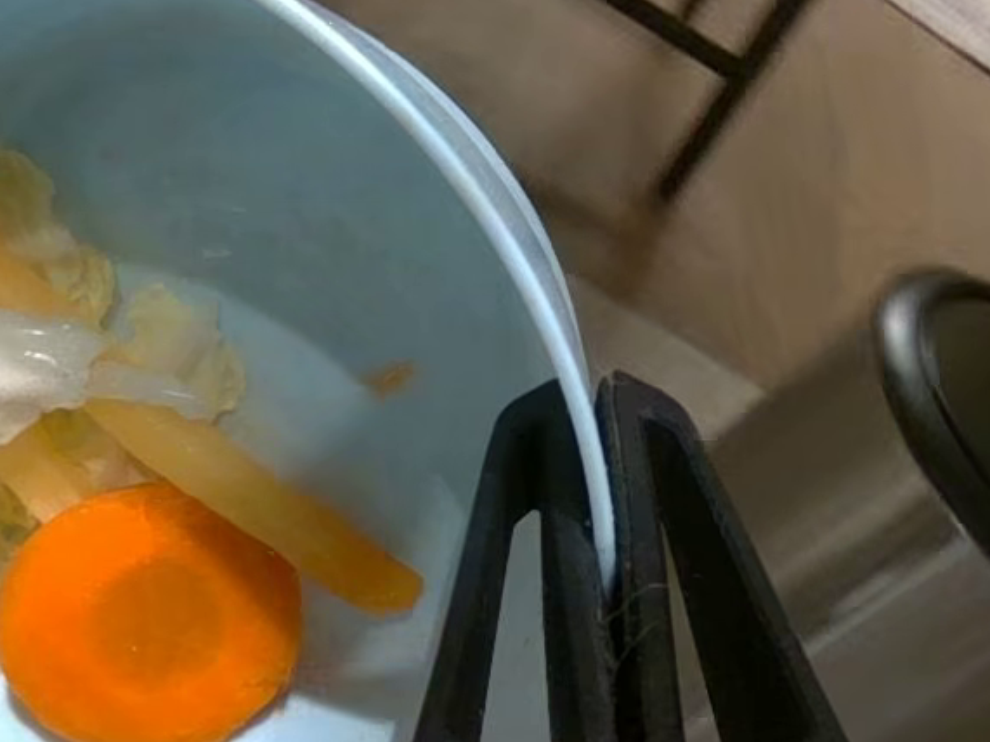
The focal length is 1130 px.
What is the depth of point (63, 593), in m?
0.16
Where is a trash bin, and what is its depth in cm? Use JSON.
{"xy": [961, 477], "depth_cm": 43.1}
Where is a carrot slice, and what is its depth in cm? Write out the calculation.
Position in the image: (144, 598)
Endpoints: (21, 548), (264, 708)
Size in pixels = sqrt((264 - 21)^2 + (708 - 548)^2) = 291 px
True size: about 4.4 cm
Depth = focal length * true size / size in pixels = 1130 * 4.4 / 291 = 17.1 cm
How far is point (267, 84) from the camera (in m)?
0.14
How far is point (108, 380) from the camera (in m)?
0.16
